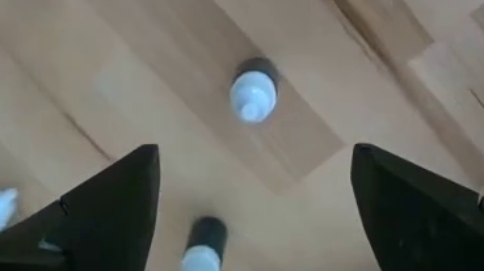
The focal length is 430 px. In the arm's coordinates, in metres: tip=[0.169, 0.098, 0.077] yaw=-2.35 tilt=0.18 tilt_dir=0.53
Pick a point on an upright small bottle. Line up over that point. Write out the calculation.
Upright small bottle: at (253, 93)
Where the gripper would land: (278, 99)
Gap right in the picture ≈ -0.009 m
Gap up in the picture ≈ 0.004 m
Picture right, in the arm's axes = (cos(yaw), sin(yaw)) = (cos(-2.35), sin(-2.35)) = (-0.703, -0.711)
Picture up, in the arm's axes = (-sin(yaw), cos(yaw)) = (0.711, -0.703)
Move = gap right · picture right + gap up · picture up = -0.009 · (-0.703, -0.711) + 0.004 · (0.711, -0.703) = (0.009, 0.004) m
Goal = tip + move = (0.169, 0.098) + (0.009, 0.004) = (0.178, 0.102) m
Length of the move = √(0.009² + 0.004²) = 0.010 m
Lined up before the move (within 0.02 m)? 0.010 < 0.02, so yes
